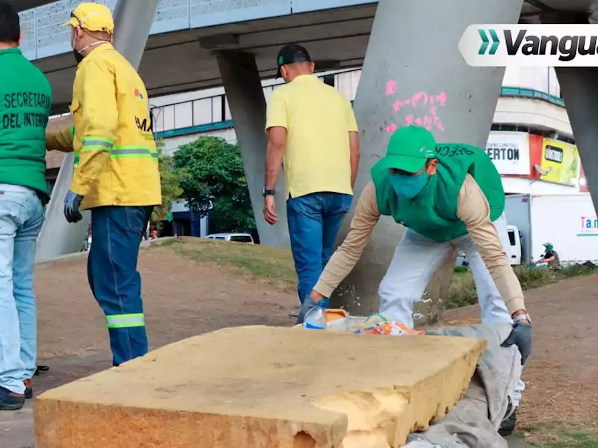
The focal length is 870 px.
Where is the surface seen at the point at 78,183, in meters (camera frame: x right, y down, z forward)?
(-1.07, -0.19, 4.17)

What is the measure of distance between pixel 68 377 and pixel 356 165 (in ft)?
7.74

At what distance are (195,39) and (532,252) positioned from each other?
1562 centimetres

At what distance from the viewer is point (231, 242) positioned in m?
14.2

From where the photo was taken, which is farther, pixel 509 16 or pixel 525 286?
pixel 525 286

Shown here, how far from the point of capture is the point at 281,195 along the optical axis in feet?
67.7

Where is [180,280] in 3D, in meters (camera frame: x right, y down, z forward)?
(-1.48, 0.71, 10.84)

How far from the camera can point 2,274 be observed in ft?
13.8

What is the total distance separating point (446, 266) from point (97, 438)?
394 centimetres

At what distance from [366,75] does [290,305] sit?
4.10 meters

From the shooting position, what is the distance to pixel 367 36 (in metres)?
19.8

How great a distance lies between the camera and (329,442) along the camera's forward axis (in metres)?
2.32

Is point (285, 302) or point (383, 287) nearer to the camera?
point (383, 287)

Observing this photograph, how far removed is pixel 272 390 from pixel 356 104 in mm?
3992

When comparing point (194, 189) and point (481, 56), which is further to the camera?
point (194, 189)

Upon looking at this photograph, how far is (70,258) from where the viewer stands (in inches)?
442

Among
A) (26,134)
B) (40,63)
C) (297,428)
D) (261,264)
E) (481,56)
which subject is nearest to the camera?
(297,428)

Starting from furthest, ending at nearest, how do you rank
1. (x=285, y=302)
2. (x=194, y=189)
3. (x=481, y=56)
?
(x=194, y=189), (x=285, y=302), (x=481, y=56)

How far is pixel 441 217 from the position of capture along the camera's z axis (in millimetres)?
4296

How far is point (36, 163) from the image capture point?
14.5 ft

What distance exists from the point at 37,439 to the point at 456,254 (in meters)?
3.08

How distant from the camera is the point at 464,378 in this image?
3420 millimetres

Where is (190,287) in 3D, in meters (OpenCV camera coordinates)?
(-1.31, 0.77, 10.46)
